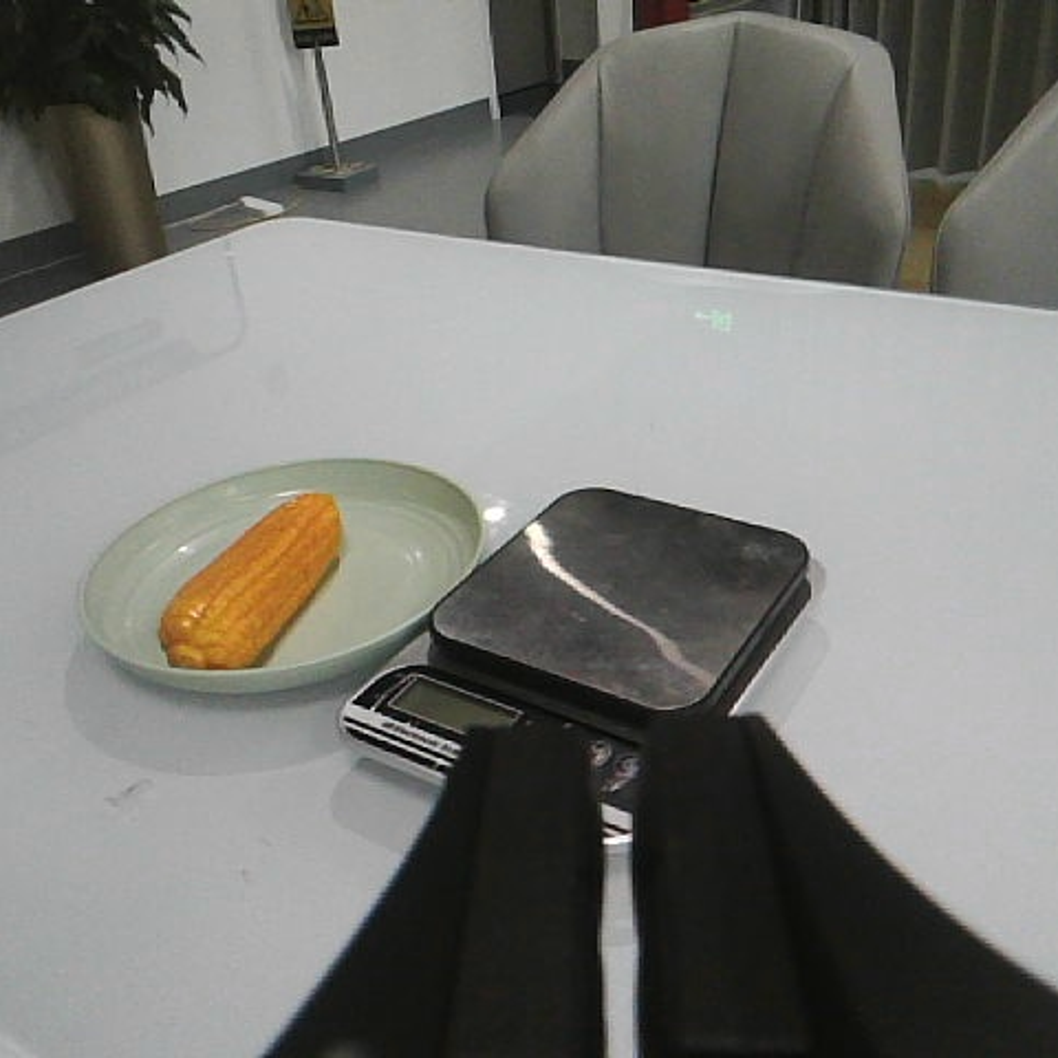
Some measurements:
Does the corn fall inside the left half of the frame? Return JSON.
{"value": "yes"}

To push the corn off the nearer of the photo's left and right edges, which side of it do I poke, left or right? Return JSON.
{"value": "right"}

